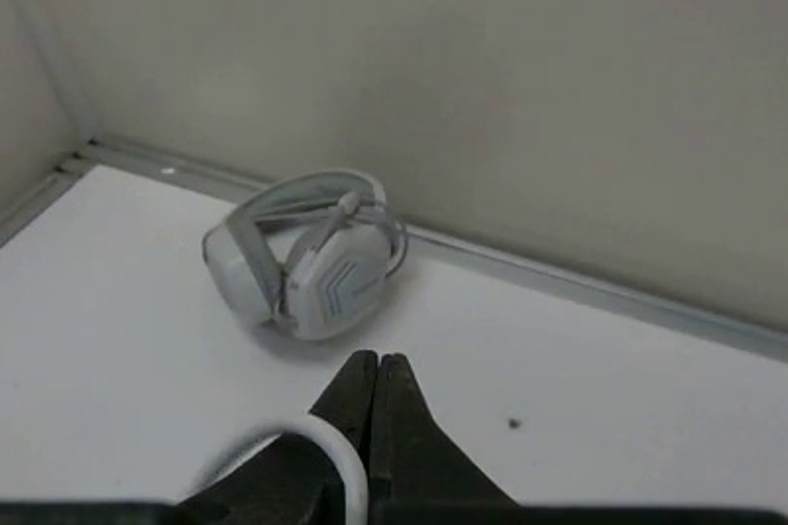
The distance from the camera to the headphones is 64 centimetres.
The headphones is approximately 17 centimetres in width.
